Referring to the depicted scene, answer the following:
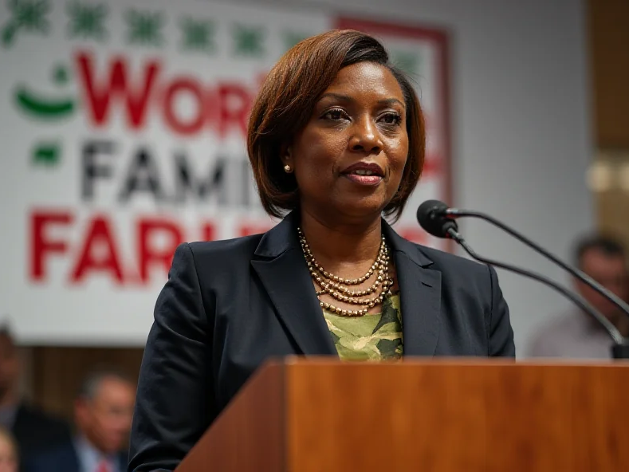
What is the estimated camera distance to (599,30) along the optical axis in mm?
13148

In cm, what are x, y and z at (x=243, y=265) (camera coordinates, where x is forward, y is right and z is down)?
(405, -14, 6)

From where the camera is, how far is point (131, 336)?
9438 millimetres

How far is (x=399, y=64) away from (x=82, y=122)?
5.03 m

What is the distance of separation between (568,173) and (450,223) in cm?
747

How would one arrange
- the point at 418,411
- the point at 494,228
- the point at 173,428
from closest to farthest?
the point at 418,411 < the point at 173,428 < the point at 494,228

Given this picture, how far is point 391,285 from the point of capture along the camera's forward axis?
4.21 meters

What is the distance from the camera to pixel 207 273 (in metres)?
3.97

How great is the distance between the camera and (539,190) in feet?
38.2

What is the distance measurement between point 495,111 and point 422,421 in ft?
29.5

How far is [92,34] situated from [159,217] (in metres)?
0.89

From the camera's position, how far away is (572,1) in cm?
1207

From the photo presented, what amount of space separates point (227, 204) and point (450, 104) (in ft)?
6.23

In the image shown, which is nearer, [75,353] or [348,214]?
[348,214]

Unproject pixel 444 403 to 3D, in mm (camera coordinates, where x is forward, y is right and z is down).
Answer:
(2672, 166, 213)

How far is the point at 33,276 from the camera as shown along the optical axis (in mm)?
9047

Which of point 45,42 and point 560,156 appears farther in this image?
point 560,156

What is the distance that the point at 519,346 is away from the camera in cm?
1119

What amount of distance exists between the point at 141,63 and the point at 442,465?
7280 millimetres

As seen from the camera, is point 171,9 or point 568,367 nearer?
point 568,367

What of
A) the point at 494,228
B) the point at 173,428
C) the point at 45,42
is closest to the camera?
the point at 173,428

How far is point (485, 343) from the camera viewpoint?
4.12m

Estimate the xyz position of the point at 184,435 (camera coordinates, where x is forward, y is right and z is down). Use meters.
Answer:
(3.74, -0.23, 0.36)
